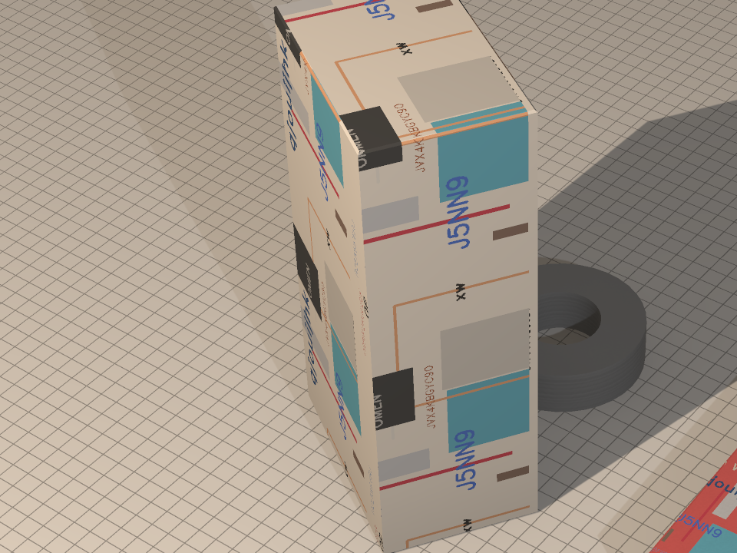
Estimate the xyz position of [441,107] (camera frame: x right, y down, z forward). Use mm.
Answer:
(23, -54, 705)

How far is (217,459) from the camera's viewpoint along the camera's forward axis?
84.8 cm

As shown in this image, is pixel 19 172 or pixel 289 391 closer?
pixel 289 391

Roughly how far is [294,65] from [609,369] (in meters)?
0.189

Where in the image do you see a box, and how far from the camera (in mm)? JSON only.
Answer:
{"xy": [415, 259], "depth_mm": 723}

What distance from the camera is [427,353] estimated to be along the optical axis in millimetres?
751

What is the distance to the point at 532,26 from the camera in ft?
3.498

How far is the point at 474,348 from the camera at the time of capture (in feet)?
2.481

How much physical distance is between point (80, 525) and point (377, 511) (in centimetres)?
11.4

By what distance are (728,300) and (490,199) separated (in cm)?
21.8

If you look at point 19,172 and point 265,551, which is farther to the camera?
point 19,172

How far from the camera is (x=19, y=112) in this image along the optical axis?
3.386 feet

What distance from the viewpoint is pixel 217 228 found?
95.8cm

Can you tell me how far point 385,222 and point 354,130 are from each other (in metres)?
0.032

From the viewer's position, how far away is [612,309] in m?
0.875

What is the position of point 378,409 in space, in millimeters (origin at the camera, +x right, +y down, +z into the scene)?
(4, 46, 759)

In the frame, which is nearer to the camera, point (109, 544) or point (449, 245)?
point (449, 245)

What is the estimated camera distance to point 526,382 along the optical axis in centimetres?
77.4
